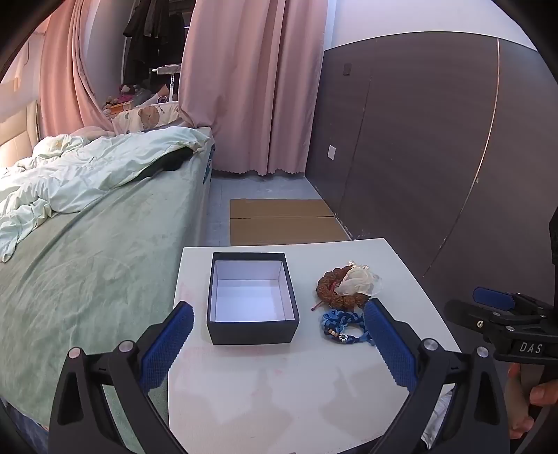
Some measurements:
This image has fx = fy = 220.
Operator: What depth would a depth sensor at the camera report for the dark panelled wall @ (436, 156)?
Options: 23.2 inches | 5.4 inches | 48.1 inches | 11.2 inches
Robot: 23.2 inches
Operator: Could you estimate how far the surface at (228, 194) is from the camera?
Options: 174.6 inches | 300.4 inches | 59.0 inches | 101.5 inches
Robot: 59.0 inches
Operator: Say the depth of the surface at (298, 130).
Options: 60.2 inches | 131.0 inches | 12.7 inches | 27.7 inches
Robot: 60.2 inches
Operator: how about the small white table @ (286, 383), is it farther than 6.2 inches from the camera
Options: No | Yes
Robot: Yes
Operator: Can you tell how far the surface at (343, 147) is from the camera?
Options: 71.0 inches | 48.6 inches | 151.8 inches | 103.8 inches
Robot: 48.6 inches
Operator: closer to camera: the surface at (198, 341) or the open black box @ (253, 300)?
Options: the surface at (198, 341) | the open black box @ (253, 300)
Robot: the surface at (198, 341)
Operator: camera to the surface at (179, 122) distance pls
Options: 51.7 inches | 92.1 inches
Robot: 51.7 inches
